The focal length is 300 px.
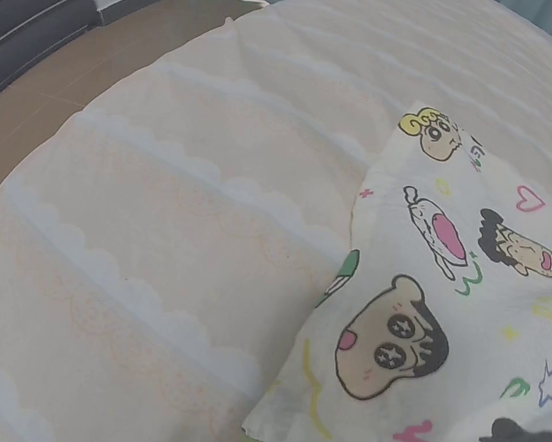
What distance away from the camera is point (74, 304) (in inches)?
5.17

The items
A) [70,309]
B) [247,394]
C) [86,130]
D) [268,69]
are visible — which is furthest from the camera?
[268,69]

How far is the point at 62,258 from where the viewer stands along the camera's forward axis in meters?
0.146

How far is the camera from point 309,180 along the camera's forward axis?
0.590 feet

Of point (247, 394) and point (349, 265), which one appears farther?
point (349, 265)

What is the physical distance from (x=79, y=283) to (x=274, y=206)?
10.8 cm

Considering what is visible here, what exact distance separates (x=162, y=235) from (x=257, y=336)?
0.239ft

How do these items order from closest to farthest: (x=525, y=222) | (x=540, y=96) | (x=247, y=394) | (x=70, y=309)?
(x=247, y=394)
(x=70, y=309)
(x=525, y=222)
(x=540, y=96)

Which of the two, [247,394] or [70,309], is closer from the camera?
[247,394]

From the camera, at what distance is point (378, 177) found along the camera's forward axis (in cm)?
18.5

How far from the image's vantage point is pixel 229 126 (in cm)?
20.8

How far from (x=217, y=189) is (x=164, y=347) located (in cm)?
8.9

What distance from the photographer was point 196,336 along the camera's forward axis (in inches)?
4.88

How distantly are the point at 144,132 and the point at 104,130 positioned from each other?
3.4 cm

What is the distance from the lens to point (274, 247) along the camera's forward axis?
152 mm

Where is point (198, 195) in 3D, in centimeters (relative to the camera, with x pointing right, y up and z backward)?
(-4.3, 1.5, -17.1)

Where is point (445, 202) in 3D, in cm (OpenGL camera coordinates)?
(10.6, 1.6, -17.6)

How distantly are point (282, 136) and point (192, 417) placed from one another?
170 mm

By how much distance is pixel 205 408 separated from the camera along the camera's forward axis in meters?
0.105

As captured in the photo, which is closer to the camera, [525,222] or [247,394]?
[247,394]

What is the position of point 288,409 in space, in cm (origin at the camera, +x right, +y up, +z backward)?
(0.3, -7.1, -9.9)

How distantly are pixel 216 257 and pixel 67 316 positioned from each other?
3.10 inches

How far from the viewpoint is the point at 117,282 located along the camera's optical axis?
13.9cm
